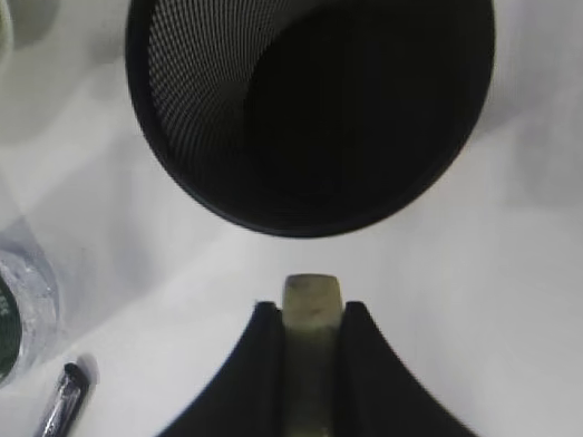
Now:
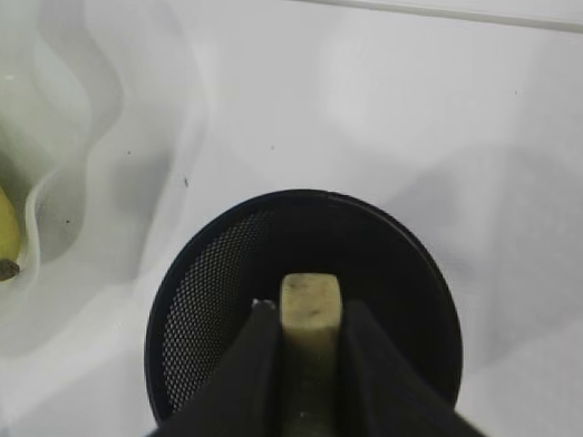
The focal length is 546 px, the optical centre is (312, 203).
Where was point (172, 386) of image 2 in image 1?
[166, 113]
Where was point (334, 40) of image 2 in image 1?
out of view
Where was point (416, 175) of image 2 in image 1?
out of view
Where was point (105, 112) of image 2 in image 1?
out of view
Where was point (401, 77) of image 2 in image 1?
out of view
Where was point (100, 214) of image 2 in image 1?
out of view
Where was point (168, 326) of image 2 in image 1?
[153, 47]
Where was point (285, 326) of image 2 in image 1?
on the gripper
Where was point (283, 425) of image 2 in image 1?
on the gripper
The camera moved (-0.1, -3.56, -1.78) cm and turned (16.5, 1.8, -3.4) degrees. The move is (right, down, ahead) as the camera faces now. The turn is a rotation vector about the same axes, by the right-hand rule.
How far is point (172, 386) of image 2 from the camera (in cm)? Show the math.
Same point in image 1: (166, 113)
Lens distortion: small
Corrected for the turn = (166, 113) rotated by (-16.5, -1.8, 3.4) degrees = (150, 262)
Disparity in y = 262 - 386 = -124 px
Pixels from centre = 262 - 203 = 59 px
Depth = (focal length * move down - pixels from centre * move ahead) / disparity = (546 * (-3.56) - 59 * (-1.78)) / (-124) = (-1943.76 - (-105.02)) / (-124) = -1838.74 / (-124) = 14.8 cm
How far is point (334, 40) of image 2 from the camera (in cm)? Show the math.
Same point in image 1: out of view, so can't triangulate
Estimated depth: about 28.0 cm
